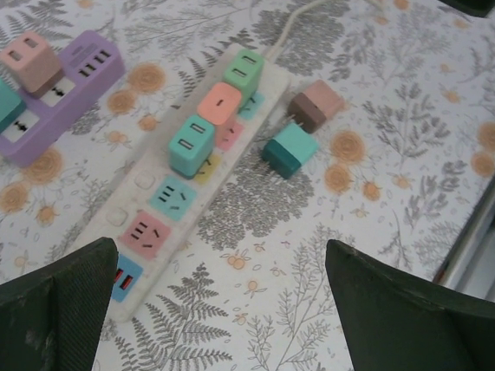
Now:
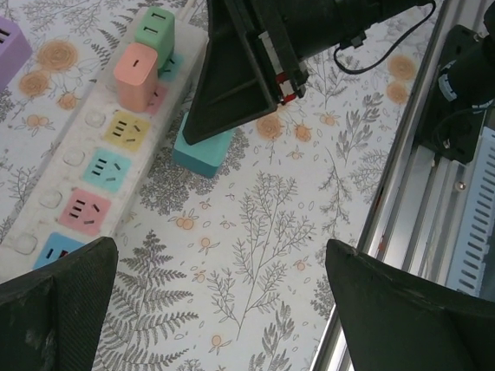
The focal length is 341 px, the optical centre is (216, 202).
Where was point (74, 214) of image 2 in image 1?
[135, 235]
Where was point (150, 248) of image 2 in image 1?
[198, 280]
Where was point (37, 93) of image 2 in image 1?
[122, 111]
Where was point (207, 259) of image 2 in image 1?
[251, 303]
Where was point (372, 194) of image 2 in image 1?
[435, 269]
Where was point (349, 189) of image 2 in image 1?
[411, 259]
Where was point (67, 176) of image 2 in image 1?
[135, 197]
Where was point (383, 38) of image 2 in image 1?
[477, 103]
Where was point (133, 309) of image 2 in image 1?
[171, 336]
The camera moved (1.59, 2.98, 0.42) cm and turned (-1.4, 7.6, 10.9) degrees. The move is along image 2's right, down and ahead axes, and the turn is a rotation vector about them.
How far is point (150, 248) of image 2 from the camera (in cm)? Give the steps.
Match in image 1: (198, 280)
Lens distortion: small
Without the rotation = (198, 280) rotated by (1.4, -7.6, -10.9) degrees = (167, 279)
Parallax in y = 279 - 248 = 31 px
Pixels from centre = 279 - 202 = 77 px
Depth = (focal length * move down - pixels from centre * move ahead) / parallax = (341 * 2.98 - 77 * 0.42) / 31 = (1016.18 - 32.34) / 31 = 983.84 / 31 = 31.7 cm
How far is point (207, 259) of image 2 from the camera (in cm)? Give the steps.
Match in image 1: (251, 303)
Lens distortion: small
Without the rotation = (251, 303) rotated by (1.4, -7.6, -10.9) degrees = (223, 289)
Parallax in y = 289 - 259 = 30 px
Pixels from centre = 289 - 202 = 87 px
Depth = (focal length * move down - pixels from centre * move ahead) / parallax = (341 * 2.98 - 87 * 0.42) / 30 = (1016.18 - 36.54) / 30 = 979.64 / 30 = 32.7 cm
